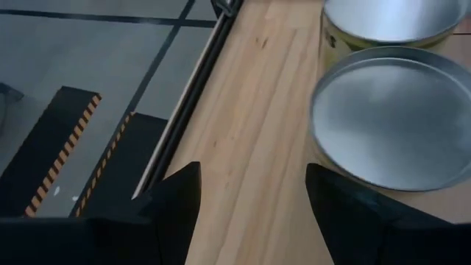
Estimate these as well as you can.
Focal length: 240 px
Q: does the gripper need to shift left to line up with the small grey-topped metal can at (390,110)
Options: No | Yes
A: No
